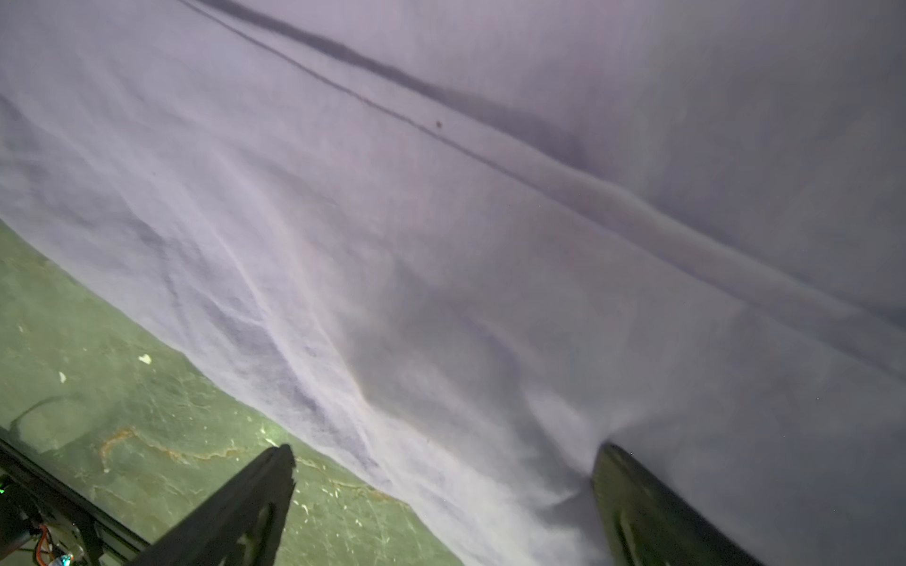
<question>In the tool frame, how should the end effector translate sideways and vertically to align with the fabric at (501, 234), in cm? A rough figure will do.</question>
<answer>2 cm to the right, then 6 cm up</answer>
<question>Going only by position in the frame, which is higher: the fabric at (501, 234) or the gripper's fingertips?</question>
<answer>the fabric at (501, 234)</answer>
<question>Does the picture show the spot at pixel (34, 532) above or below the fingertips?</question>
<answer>below</answer>
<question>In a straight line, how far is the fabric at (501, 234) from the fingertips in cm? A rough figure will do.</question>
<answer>approx. 7 cm</answer>
